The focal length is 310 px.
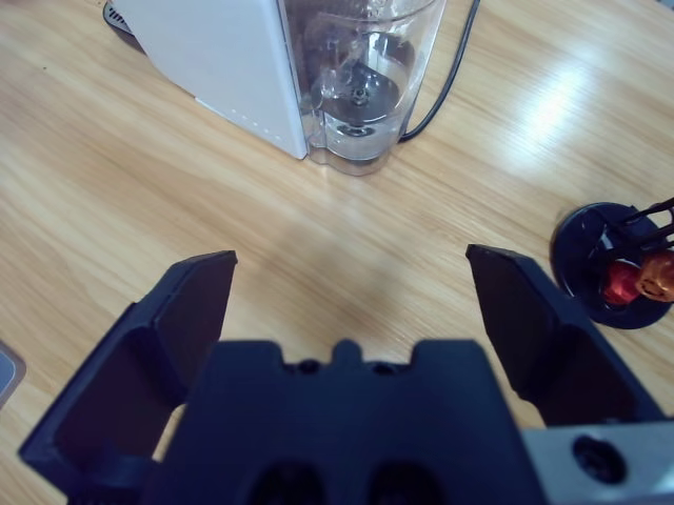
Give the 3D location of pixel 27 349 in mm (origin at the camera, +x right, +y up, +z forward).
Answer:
(-261, -68, 249)

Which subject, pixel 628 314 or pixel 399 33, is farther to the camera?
pixel 628 314

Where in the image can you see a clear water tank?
[362,84]

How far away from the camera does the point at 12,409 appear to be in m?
0.237

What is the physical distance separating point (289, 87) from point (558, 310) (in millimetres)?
205

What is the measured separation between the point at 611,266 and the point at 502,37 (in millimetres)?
263

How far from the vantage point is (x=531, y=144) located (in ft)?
0.980

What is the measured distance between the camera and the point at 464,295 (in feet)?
0.868

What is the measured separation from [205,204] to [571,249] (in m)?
0.320

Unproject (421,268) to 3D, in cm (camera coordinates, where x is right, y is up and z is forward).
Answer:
(6.5, -0.1, 27.0)

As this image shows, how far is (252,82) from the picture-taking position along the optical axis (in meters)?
0.222

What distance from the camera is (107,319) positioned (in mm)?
255

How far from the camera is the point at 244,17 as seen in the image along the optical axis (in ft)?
0.551

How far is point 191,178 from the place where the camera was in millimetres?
286

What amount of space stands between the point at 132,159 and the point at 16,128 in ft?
0.442

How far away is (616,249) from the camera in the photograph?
0.248 meters

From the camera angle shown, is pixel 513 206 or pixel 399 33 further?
pixel 513 206

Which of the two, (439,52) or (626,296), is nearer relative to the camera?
(626,296)
